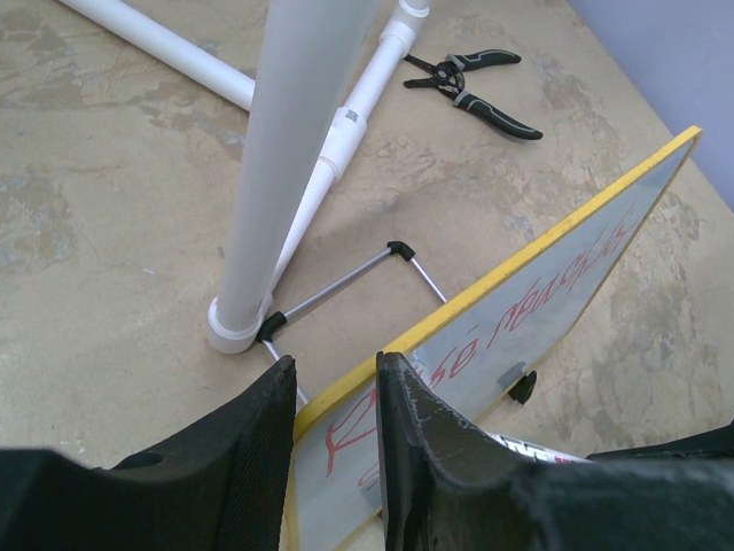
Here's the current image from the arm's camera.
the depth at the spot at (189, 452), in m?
0.075

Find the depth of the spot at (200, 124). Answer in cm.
41.2

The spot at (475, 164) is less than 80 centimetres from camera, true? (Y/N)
Y

